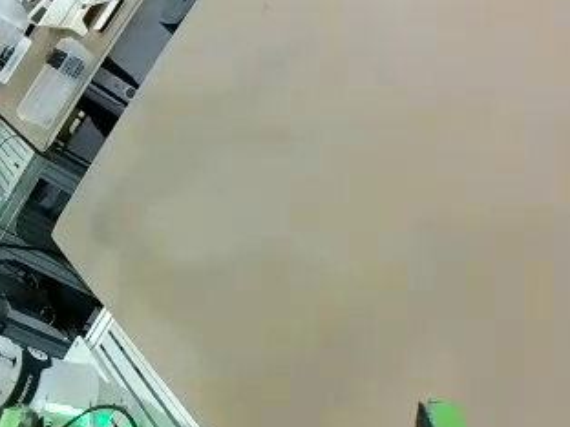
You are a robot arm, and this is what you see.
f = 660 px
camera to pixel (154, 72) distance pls 114.2 cm
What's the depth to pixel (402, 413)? 49.7 cm
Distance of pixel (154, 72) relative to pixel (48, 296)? 161.6 cm
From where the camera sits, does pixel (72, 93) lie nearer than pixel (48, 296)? Yes
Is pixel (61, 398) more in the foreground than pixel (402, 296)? No
